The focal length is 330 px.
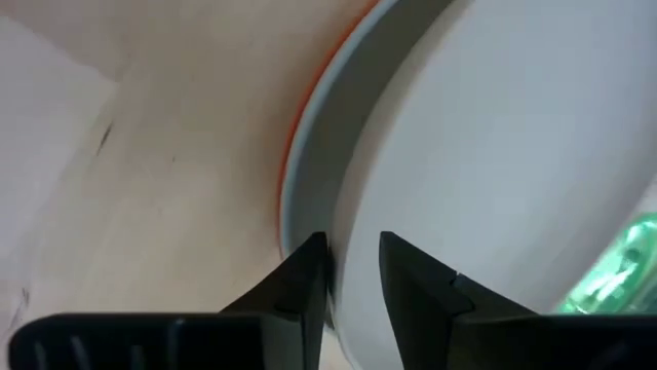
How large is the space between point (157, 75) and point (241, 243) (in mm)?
81

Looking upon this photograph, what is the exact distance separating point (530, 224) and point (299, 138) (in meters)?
0.146

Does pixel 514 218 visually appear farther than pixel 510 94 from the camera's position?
Yes

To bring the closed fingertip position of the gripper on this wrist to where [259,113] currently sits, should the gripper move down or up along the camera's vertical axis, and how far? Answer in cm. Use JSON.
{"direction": "up", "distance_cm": 4.9}

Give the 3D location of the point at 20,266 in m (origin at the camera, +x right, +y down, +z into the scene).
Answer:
(-0.118, 0.031, 0.127)

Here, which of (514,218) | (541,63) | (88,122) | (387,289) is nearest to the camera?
(387,289)

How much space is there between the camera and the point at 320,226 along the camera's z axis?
168 millimetres

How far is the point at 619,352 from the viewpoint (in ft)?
0.119

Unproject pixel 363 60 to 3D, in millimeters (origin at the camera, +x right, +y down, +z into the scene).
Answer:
(16, -55, 144)

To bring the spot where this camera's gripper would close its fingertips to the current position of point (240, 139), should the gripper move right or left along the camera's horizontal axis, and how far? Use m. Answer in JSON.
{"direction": "left", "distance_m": 0.047}

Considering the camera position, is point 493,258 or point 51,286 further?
point 493,258

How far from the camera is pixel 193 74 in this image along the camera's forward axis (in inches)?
4.86

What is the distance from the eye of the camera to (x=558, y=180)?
18.6 cm

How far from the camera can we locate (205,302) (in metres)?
0.165

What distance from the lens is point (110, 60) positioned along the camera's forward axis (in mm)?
113

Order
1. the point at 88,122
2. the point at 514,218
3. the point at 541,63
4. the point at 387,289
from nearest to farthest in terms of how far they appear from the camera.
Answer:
the point at 387,289 → the point at 88,122 → the point at 541,63 → the point at 514,218

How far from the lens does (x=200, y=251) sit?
0.502 feet

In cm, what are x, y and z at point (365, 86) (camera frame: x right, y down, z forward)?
(1.8, -4.5, 15.0)

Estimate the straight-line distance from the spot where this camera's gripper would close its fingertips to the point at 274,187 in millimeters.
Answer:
60

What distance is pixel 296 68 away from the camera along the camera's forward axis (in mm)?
136

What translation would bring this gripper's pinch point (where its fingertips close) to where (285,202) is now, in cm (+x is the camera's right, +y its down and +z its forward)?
(-3.0, -1.1, 4.9)

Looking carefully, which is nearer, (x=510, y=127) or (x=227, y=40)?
(x=227, y=40)

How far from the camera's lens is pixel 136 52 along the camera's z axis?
114 millimetres

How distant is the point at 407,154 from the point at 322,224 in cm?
5.5

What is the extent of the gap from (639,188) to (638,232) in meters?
0.153

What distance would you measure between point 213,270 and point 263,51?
0.335ft

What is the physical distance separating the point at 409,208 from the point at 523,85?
0.075 meters
